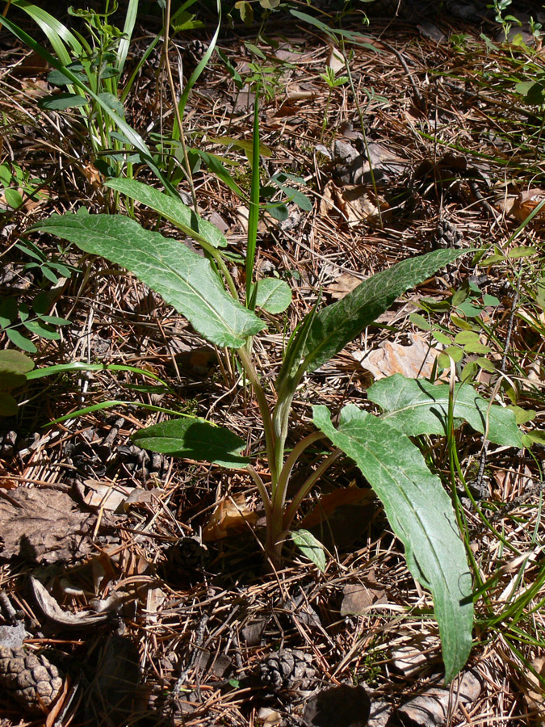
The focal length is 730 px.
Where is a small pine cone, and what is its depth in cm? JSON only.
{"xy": [287, 670], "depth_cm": 48.0}
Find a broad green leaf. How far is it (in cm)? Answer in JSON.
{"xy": [414, 520], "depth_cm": 42.3}
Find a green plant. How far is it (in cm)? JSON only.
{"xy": [300, 359], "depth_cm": 49.2}
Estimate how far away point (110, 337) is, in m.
0.655
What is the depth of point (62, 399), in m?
0.609
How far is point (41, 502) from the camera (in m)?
0.551
